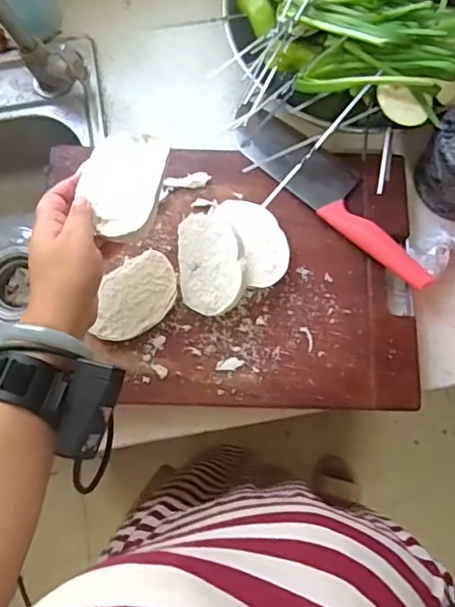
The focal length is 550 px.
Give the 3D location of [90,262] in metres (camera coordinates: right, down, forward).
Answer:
(-0.108, -0.033, 0.434)

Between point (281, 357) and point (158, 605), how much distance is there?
0.312 metres

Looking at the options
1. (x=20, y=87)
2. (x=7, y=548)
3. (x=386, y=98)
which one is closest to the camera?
(x=7, y=548)

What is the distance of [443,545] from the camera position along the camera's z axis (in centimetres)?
119.7

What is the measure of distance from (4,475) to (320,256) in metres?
0.364

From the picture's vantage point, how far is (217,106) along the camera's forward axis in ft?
2.133

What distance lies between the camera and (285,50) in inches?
22.54

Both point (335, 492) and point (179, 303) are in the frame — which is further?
point (335, 492)

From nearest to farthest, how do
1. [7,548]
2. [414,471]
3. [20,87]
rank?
[7,548]
[20,87]
[414,471]

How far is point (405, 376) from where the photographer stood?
55.4cm

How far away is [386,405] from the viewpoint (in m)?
0.547

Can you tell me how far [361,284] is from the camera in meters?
0.578

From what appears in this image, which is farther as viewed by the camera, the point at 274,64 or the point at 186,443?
the point at 186,443

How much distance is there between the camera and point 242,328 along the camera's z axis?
1.857 feet

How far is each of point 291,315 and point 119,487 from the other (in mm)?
889

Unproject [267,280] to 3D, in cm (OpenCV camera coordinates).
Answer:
(4.0, -2.4, 55.7)

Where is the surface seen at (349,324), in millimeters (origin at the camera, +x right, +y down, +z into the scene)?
(125, 21, 570)

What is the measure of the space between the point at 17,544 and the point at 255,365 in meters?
0.266

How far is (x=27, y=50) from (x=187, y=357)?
15.03 inches

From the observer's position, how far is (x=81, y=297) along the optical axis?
1.425 ft

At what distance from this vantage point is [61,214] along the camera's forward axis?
1.508 ft

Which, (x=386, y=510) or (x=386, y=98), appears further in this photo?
(x=386, y=510)
